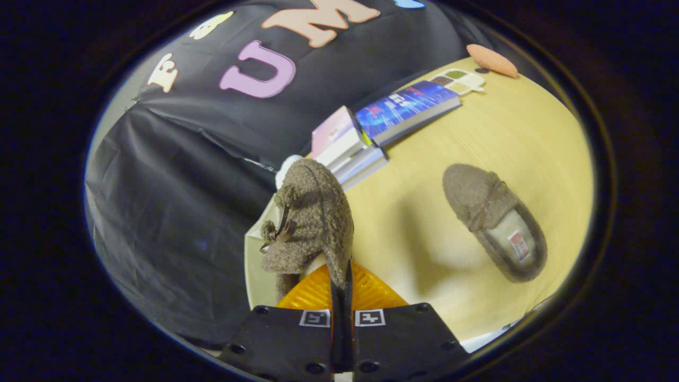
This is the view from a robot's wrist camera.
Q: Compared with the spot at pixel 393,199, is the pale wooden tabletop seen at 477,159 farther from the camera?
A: no
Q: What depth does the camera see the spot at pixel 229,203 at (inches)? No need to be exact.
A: 28 inches
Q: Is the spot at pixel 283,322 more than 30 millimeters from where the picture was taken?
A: yes
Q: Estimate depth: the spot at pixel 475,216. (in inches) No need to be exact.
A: 7 inches
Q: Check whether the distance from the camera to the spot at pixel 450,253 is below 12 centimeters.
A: no
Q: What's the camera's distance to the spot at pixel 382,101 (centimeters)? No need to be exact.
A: 42 centimeters
